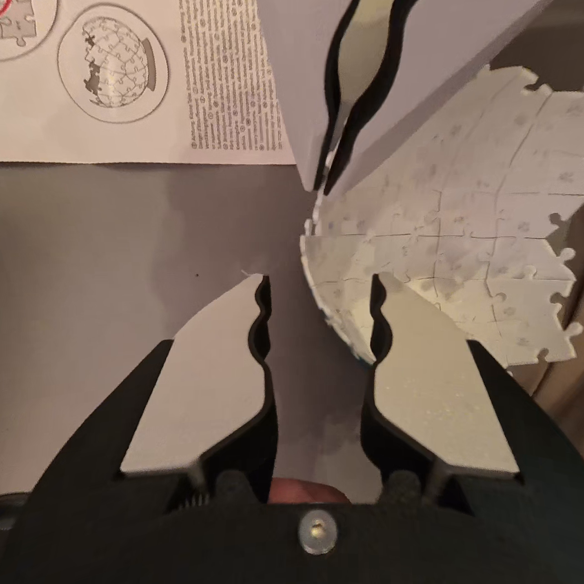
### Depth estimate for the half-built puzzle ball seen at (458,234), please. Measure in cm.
Somewhere near 16.3 centimeters.

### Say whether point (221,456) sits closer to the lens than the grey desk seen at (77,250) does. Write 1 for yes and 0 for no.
1

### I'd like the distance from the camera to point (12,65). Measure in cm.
Around 17.0 centimeters.

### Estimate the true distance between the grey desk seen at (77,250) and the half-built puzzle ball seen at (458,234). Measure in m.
Around 0.196 meters.

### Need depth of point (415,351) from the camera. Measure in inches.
Approximately 3.3 inches.

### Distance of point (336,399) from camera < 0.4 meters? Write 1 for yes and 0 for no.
1

